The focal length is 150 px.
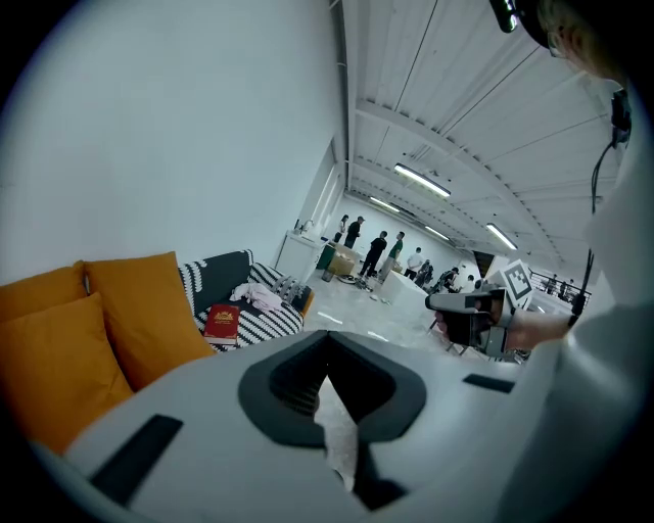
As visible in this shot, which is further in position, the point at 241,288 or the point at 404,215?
the point at 404,215

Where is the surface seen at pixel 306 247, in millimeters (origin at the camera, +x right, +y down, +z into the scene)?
(-268, -141, 1996)

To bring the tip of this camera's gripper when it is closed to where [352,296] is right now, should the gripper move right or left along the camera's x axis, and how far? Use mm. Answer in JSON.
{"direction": "right", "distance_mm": 492}

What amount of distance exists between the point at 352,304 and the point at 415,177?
2.590 meters

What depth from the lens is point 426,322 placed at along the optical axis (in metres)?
3.017

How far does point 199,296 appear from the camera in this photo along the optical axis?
71.2 centimetres

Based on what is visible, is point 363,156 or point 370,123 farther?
point 363,156

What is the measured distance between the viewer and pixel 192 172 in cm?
49.3

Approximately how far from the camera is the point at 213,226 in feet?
2.512

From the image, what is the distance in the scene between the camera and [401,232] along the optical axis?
442.5cm

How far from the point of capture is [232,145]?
62.4 centimetres

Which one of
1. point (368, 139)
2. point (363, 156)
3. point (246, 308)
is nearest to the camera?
point (246, 308)

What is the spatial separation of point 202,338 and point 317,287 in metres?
2.220

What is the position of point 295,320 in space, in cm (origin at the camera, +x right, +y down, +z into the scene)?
(-22.9, 46.2, 109.1)

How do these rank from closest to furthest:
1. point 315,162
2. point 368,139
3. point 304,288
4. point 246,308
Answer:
point 246,308, point 304,288, point 315,162, point 368,139

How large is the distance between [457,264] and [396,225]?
258.8cm

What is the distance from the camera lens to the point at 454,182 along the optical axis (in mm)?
2381

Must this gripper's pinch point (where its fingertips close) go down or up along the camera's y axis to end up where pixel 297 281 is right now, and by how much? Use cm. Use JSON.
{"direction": "down", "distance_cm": 13.9}

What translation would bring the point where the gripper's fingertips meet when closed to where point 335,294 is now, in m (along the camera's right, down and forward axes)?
(0.157, 0.607, 2.641)

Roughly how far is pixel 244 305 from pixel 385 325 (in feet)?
7.531

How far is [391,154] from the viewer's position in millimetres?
2570

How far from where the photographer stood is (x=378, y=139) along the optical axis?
225.2 cm

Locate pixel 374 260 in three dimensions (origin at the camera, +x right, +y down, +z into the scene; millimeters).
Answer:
(1407, 75, 4411)

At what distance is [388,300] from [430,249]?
2.607 m

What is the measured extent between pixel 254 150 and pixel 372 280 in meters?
4.331

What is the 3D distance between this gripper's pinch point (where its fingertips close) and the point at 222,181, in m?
0.939

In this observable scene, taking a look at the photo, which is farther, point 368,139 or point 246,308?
point 368,139
